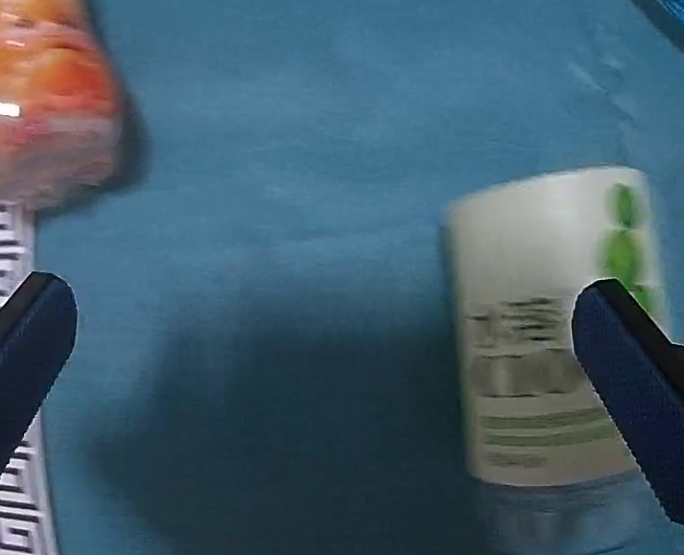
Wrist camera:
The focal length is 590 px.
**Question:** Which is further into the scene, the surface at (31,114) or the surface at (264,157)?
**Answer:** surface at (264,157)

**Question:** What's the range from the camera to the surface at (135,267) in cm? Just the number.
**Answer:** 20.0

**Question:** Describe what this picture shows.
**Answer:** Two dark gripper fingers reach over a blue surface holding a container with a pale label and green markings, with a shiny orange item in the corner and a black-and-white patterned strip along the edge.

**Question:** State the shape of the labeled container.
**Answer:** Roughly cylindrical

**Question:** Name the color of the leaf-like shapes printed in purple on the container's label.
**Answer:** They're green, not purple.

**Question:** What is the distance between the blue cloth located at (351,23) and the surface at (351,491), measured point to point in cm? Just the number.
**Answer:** 17.4

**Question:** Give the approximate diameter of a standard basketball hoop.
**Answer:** About 46 cm (18 inches)

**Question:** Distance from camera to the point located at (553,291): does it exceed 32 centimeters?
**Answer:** No

